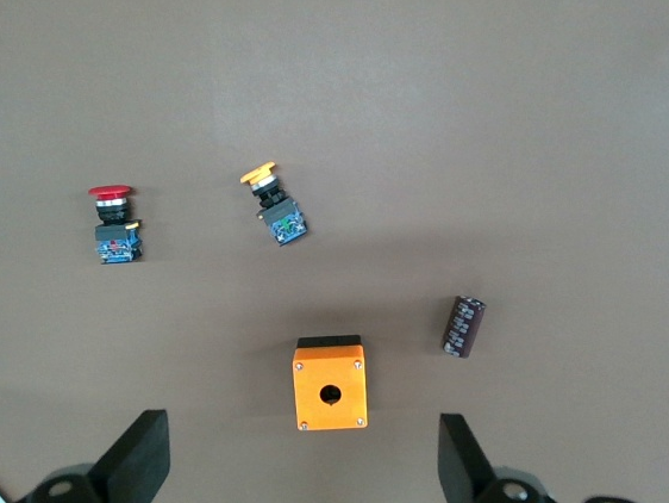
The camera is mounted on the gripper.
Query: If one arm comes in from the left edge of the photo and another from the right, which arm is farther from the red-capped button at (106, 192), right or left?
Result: Right
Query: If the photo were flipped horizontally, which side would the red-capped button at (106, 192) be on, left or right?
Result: Right
